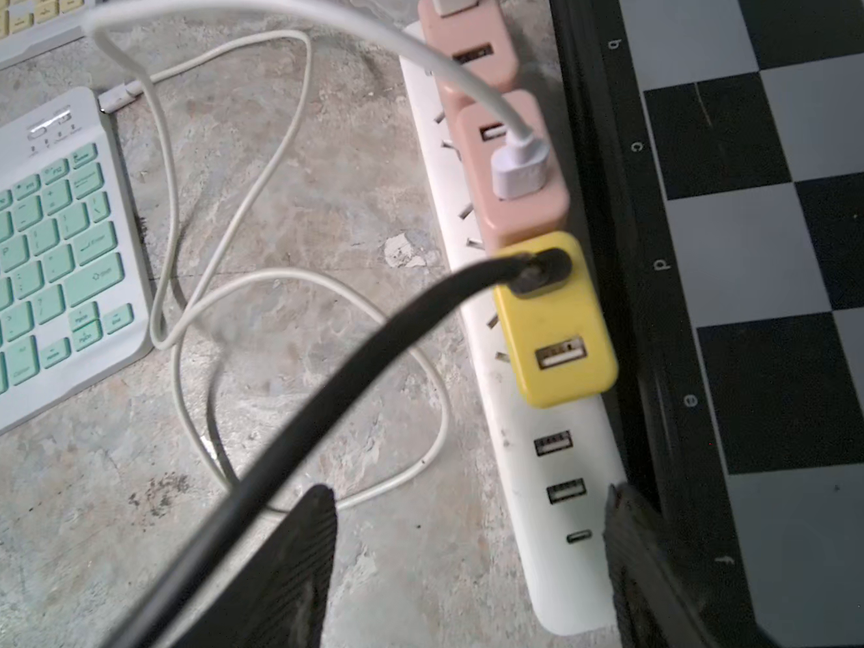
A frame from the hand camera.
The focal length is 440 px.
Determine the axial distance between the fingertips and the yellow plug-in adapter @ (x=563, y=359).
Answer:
2.8 centimeters.
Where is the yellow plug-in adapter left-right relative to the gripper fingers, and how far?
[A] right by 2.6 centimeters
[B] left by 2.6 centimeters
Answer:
A
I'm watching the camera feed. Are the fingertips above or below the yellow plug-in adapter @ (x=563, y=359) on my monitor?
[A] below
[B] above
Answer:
A
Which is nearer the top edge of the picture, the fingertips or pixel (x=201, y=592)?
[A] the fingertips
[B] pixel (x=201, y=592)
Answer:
A
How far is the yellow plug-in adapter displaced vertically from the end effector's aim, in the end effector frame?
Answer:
Up by 1.6 centimeters.
